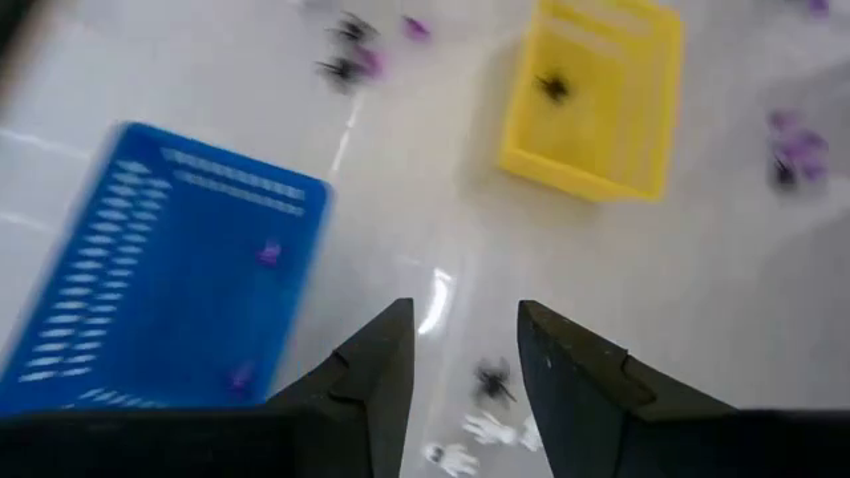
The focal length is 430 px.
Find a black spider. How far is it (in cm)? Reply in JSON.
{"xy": [494, 376], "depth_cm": 29.5}
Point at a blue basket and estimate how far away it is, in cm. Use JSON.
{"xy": [164, 312], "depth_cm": 25.7}
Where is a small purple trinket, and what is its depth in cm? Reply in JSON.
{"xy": [417, 32], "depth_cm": 32.9}
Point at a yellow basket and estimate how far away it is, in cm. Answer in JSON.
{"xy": [589, 144], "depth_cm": 34.1}
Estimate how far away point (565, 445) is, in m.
0.079
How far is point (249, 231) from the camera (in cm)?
27.5
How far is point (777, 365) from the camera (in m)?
0.348
